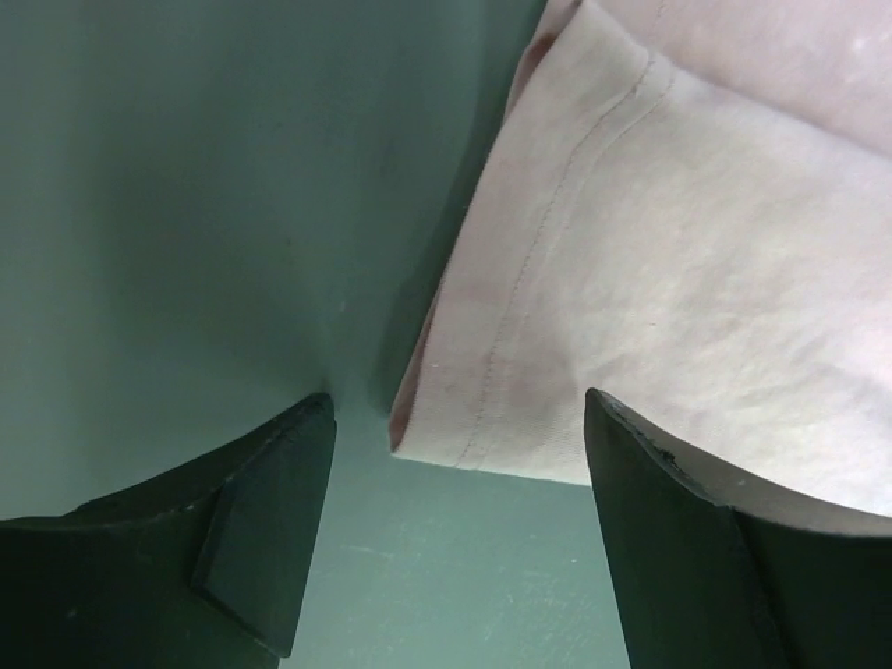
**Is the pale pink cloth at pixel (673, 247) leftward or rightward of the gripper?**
right

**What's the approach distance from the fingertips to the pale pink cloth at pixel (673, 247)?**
approximately 0.038 m

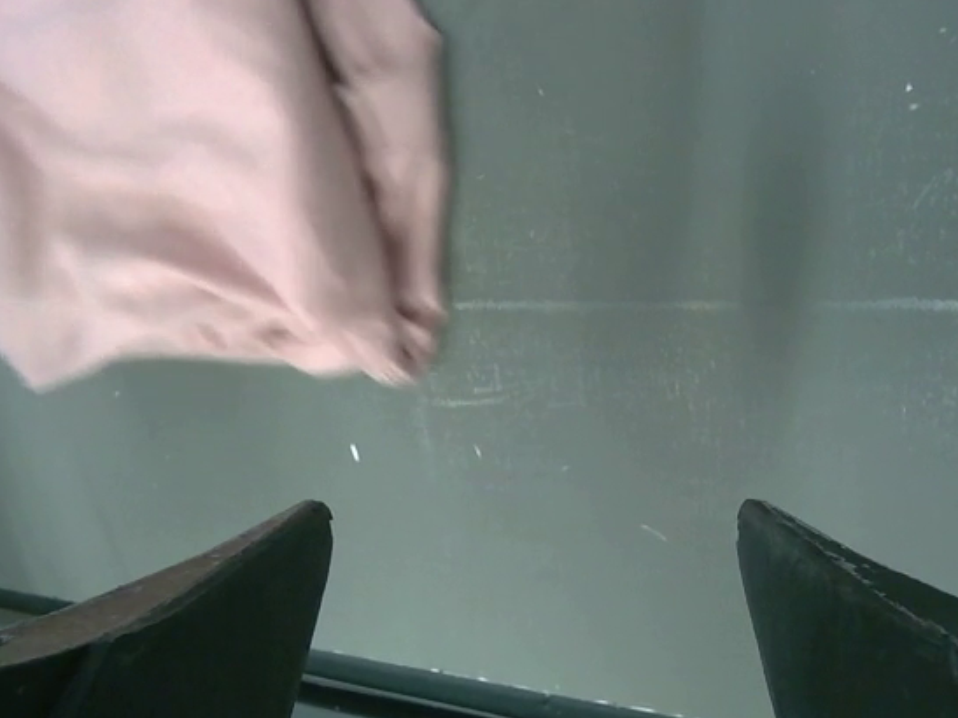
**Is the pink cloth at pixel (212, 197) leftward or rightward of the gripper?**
left

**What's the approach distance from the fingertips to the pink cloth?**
approximately 0.135 m

